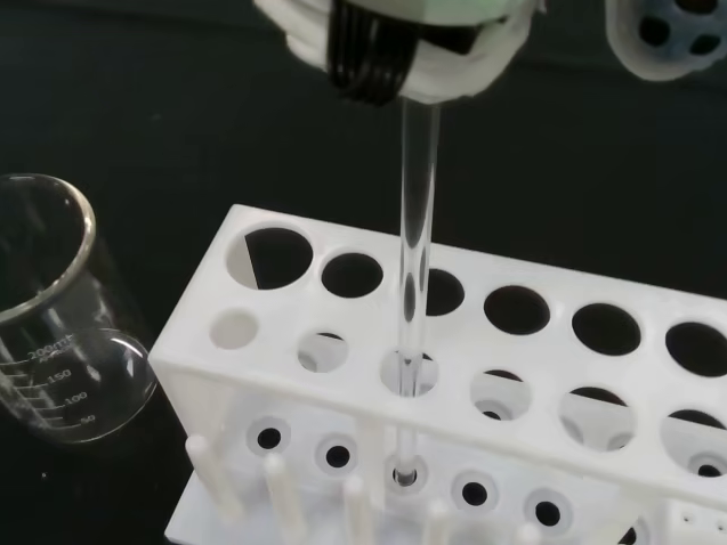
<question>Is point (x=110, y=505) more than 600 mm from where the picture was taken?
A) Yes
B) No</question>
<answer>B) No</answer>
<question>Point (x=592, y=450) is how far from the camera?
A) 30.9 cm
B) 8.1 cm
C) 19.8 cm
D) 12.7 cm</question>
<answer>C) 19.8 cm</answer>
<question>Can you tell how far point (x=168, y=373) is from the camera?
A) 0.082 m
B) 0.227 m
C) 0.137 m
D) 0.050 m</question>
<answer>B) 0.227 m</answer>
